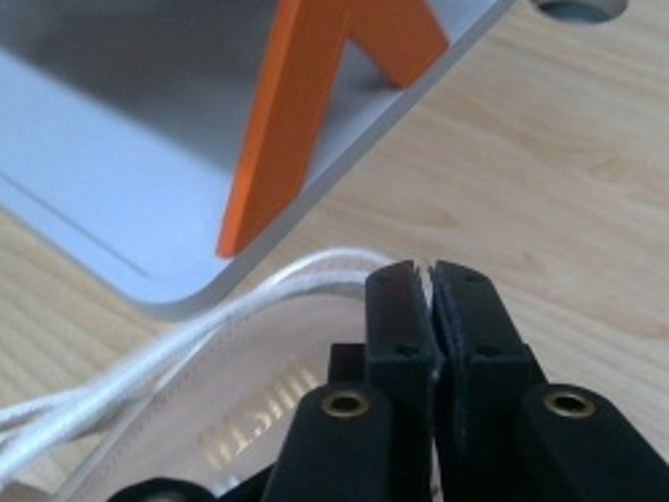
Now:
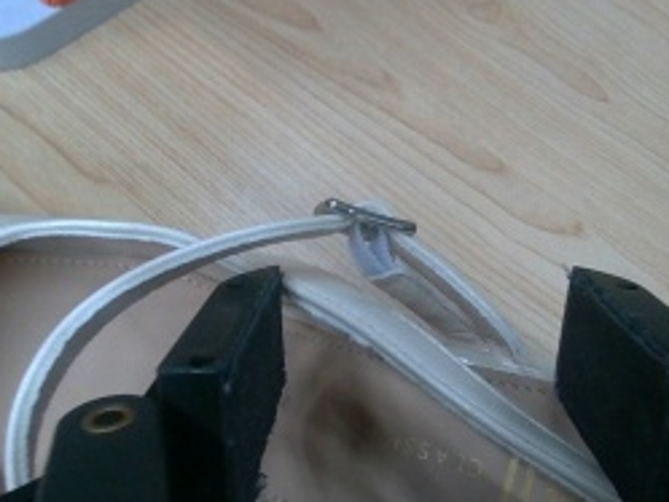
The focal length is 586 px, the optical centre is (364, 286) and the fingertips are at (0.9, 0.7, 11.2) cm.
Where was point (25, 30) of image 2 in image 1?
[207, 285]
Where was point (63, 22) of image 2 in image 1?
[235, 268]
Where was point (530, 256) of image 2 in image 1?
out of view
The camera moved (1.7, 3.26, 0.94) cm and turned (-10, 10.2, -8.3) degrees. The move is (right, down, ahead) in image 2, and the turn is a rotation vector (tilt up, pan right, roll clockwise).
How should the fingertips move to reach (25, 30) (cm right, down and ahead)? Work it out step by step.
Same point in image 1: (207, 285)
Lens distortion: small
Without the rotation = (207, 285) rotated by (10, -10.2, 8.3) degrees = (94, 145)
Disparity in y = 145 − 30 = 115 px
Pixels from centre = 145 − 286 = -141 px
Depth = (focal length × move down − pixels from centre × move ahead) / disparity = (586 × 3.26 − (-141) × 0.94) / 115 = (1910.36 − (-132.54)) / 115 = 2042.9 / 115 = 17.8 cm
Right of the camera ≈ -10.5 cm
Down from the camera ≈ -7.8 cm
From the fingertips = (right, down, depth) − fingertips = (-10.5, -7.8, 17.8) − (0.9, 0.7, 11.2) = (-11.4, -8.5, 6.6) cm
If I closed now, would that point be between the fingertips? no
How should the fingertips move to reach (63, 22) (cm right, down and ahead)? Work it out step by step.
Same point in image 1: (235, 268)
Lens distortion: small
Without the rotation = (235, 268) rotated by (10, -10.2, 8.3) degrees = (127, 132)
Disparity in y = 132 − 22 = 110 px
Pixels from centre = 132 − 286 = -154 px
Depth = (focal length × move down − pixels from centre × move ahead) / disparity = (586 × 3.26 − (-154) × 0.94) / 110 = (1910.36 − (-144.76)) / 110 = 2055.12 / 110 = 18.7 cm
Right of the camera = (x − centre x) × depth / focal length = (63 − 364) × 18.7 / 586 = -9.6 cm
Down from the camera = (y − centre y) × depth / focal length = (22 − 286) × 18.7 / 586 = -8.4 cm
From the fingertips = (right, down, depth) − fingertips = (-9.6, -8.4, 18.7) − (0.9, 0.7, 11.2) = (-10.5, -9.1, 7.5) cm
If I closed now, would that point be between the fingertips? no
